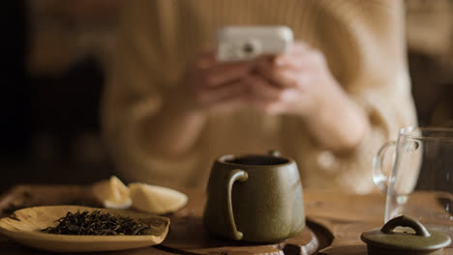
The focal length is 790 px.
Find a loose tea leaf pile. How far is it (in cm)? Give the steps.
Position in the image: (97, 225)
Edges: (41, 230), (149, 227)
Size in pixels = sqrt((149 - 41)^2 + (230 - 227)^2) = 108 px
True size ≈ 9.1 cm
Depth = focal length * true size / size in pixels = 790 * 9.1 / 108 = 66.6 cm
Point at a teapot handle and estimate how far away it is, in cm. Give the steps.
Position in the image: (229, 185)
Edges: (233, 237), (235, 169)
Size in pixels = sqrt((235 - 233)^2 + (237 - 169)^2) = 68 px
True size ≈ 5.6 cm
Depth = focal length * true size / size in pixels = 790 * 5.6 / 68 = 65.1 cm
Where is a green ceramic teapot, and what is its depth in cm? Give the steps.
Position in the image: (255, 198)
Edges: (207, 197), (303, 200)
Size in pixels = sqrt((303 - 207)^2 + (200 - 197)^2) = 96 px
True size ≈ 8.1 cm
Depth = focal length * true size / size in pixels = 790 * 8.1 / 96 = 66.7 cm
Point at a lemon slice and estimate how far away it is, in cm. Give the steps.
Position in the image: (156, 198)
Edges: (131, 194), (186, 203)
Size in pixels = sqrt((186 - 131)^2 + (203 - 194)^2) = 56 px
True size ≈ 5.4 cm
Depth = focal length * true size / size in pixels = 790 * 5.4 / 56 = 76.2 cm
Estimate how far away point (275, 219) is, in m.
0.672
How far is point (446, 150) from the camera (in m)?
0.687
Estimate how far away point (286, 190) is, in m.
0.679
